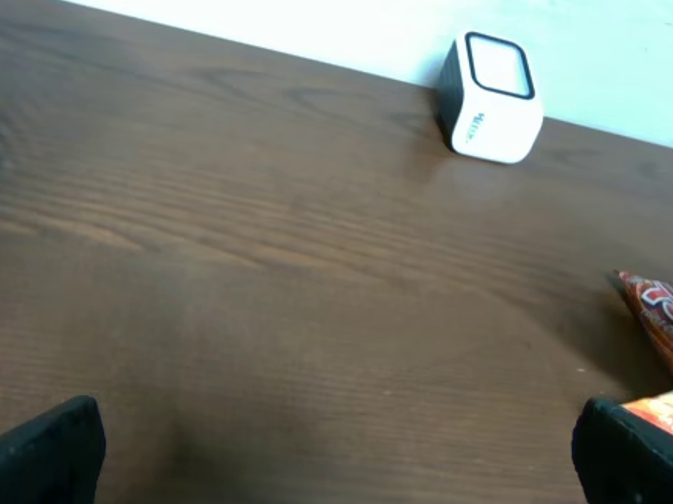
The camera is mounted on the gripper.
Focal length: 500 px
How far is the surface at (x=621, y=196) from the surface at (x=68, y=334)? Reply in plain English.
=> I get 21.4 in.
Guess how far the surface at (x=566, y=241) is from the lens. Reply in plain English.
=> Maybe 17.5 in.
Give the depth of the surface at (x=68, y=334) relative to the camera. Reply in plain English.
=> It's about 9.8 in away.
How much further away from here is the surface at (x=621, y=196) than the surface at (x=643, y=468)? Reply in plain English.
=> Approximately 18.3 in.
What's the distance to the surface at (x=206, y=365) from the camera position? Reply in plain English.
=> Maybe 10.2 in.
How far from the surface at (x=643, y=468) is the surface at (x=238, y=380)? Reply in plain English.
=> Roughly 8.3 in in a straight line.
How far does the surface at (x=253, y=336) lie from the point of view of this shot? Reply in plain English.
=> The camera is 11.0 in from the surface at (x=253, y=336).
